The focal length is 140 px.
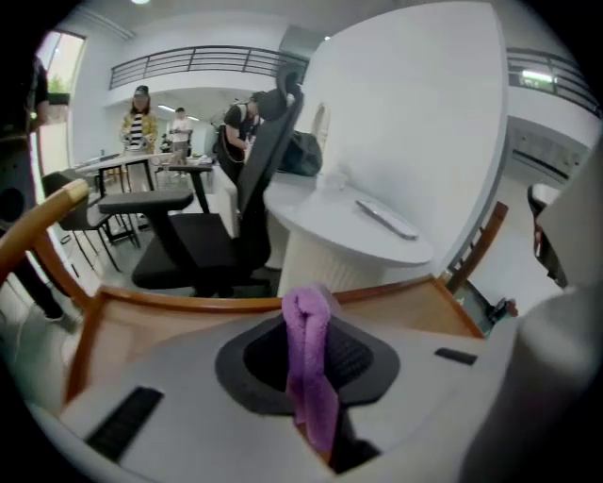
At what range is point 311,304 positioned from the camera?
0.093 metres

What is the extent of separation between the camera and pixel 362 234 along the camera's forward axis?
0.194m

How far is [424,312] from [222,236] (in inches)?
28.87

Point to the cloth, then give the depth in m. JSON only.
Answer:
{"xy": [312, 367], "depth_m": 0.080}

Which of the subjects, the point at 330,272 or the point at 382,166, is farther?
the point at 382,166

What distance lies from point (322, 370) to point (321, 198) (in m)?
0.309

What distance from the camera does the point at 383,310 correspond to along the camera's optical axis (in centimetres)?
18.3

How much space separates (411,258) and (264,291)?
0.884 m

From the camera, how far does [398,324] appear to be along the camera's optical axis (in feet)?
0.543

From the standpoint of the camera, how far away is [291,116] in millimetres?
272

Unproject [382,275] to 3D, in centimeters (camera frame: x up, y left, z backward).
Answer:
(-7.0, -15.7, -25.4)

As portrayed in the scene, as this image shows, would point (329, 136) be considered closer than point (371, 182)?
No

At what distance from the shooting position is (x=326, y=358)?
0.083 meters

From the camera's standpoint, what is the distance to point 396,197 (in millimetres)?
564

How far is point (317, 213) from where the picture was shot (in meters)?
0.221

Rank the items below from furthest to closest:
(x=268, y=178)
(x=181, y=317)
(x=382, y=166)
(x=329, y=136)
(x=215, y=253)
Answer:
(x=329, y=136), (x=382, y=166), (x=215, y=253), (x=268, y=178), (x=181, y=317)

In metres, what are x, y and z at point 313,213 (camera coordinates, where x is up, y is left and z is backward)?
(0.041, -0.016, -0.215)

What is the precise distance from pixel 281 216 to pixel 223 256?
438 millimetres
